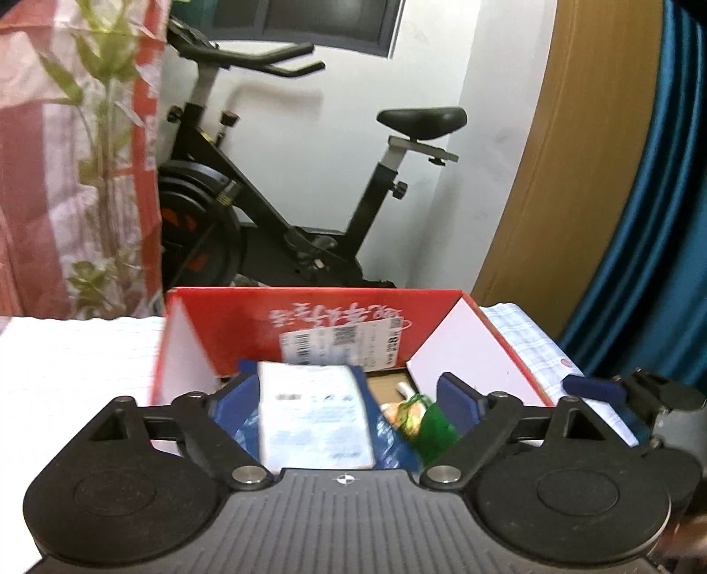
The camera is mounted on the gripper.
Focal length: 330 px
Say the depth of the blue packet near (309, 420). Measure in inches. 10
What is the direct line distance between the point at (221, 329) and the blue packet near (309, 420) in inches? 5
Camera distance of the point at (451, 183) in inches? 41
Can you tell how far the point at (362, 384) is from the camera in inches? 12
